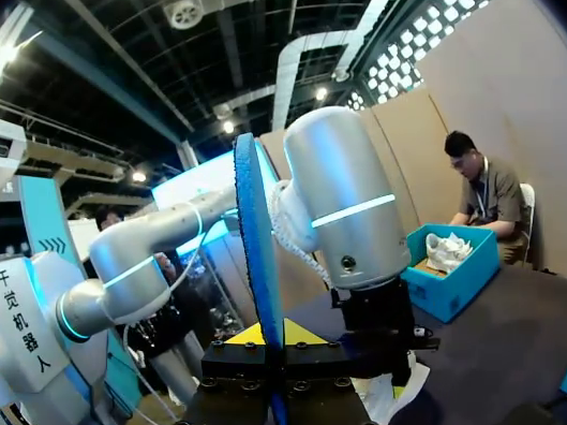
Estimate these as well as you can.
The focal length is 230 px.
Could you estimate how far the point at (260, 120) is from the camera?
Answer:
623.8 centimetres.
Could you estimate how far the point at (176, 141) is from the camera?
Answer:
488.3 centimetres.
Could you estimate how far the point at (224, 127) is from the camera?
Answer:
546.8 centimetres.
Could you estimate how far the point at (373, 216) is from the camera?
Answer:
19.6 centimetres.
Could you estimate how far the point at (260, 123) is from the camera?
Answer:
630.5 centimetres.
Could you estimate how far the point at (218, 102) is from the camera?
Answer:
464.5 centimetres.
